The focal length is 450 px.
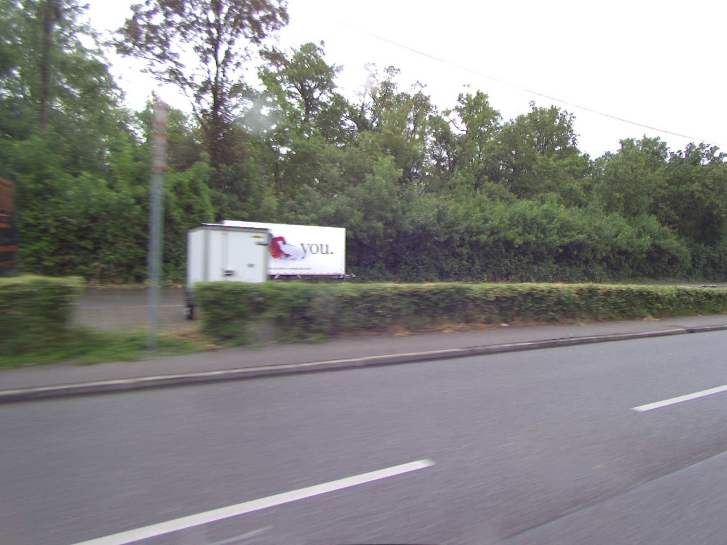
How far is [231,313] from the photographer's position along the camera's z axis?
7.61 meters

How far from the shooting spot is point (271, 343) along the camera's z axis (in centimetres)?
753

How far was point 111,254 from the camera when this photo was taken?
1745 centimetres

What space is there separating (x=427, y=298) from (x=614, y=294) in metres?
6.74

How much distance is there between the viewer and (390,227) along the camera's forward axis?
28.1 meters

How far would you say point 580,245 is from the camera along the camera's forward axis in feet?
123

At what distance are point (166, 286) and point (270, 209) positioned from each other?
8080mm

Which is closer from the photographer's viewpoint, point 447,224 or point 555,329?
point 555,329

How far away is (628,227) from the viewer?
41.3 metres

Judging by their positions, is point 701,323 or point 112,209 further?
point 112,209

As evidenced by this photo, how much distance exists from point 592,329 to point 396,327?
488cm

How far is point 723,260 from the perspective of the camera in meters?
60.8

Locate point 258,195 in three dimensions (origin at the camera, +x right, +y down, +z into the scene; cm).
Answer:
(-557, -398, 2433)

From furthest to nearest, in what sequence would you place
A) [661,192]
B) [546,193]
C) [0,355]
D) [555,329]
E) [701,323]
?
[661,192] → [546,193] → [701,323] → [555,329] → [0,355]

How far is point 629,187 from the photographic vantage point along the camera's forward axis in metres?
48.6

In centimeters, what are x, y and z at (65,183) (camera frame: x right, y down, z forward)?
(-1103, -316, 1735)

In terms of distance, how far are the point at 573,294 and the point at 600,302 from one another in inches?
59.0

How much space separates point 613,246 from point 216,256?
40.5 metres

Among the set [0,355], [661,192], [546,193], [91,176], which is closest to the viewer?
[0,355]

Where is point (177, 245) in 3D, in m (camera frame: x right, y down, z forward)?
(-7.66, -1.08, 19.08)

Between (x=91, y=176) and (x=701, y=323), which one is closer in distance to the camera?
(x=701, y=323)

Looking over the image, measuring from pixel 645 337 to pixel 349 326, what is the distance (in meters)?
6.97

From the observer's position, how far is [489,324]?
33.4 feet
